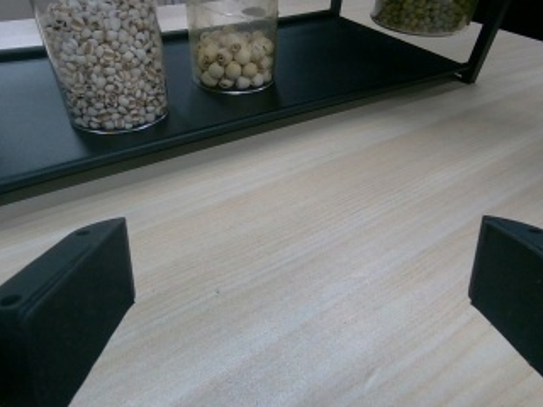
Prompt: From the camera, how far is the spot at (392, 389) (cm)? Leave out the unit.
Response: 12.5

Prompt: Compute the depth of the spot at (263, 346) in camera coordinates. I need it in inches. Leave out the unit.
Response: 5.3

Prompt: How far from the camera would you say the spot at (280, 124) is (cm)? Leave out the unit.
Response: 26.5

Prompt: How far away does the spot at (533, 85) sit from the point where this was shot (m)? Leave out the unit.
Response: 0.344

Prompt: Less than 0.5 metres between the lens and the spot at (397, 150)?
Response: Yes.

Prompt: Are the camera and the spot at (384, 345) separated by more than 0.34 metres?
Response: No.

